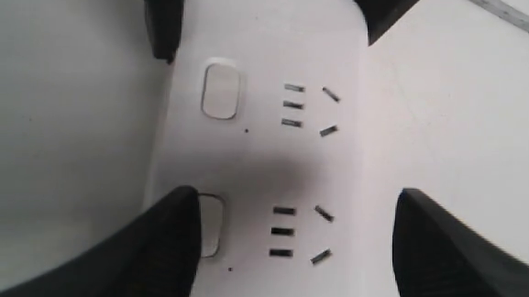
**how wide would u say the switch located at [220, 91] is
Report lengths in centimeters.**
roughly 1.1cm

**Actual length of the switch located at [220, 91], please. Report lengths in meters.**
roughly 0.017m

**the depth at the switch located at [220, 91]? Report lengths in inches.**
roughly 5.6in

